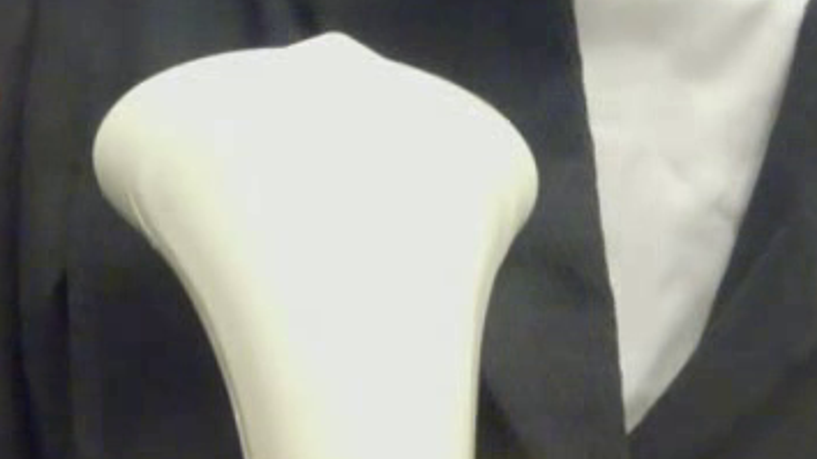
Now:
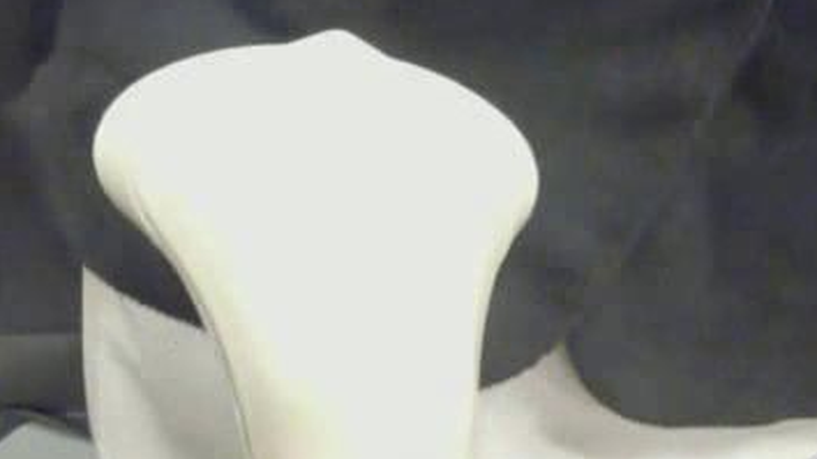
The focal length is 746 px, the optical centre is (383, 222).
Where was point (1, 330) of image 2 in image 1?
out of view
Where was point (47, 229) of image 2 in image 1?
out of view
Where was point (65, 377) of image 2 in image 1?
out of view
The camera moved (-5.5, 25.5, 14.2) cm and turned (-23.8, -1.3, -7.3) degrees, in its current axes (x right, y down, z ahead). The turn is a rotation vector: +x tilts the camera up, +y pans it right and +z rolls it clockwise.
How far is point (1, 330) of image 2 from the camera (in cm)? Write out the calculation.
Same point in image 1: out of view, so can't triangulate
Depth: about 104.1 cm
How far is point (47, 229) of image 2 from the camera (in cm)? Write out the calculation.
Same point in image 1: out of view, so can't triangulate
Depth: about 95.4 cm
